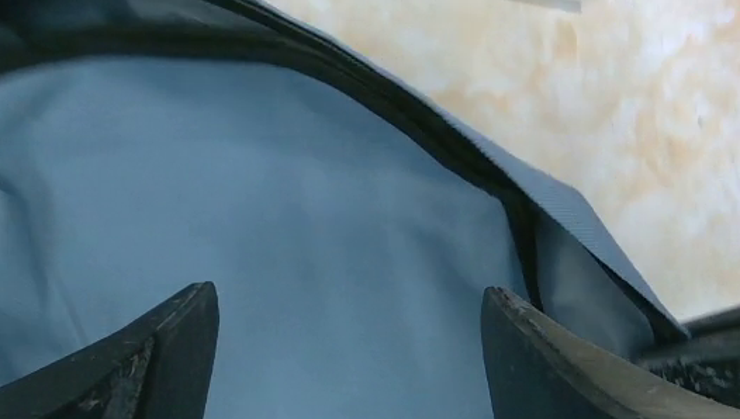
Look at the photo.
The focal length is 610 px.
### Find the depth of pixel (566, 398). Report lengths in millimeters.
90

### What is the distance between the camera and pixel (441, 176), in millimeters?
267

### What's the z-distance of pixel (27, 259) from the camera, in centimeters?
22.3

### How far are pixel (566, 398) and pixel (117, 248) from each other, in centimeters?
19.1

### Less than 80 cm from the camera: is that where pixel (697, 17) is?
Yes

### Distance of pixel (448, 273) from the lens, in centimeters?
26.3

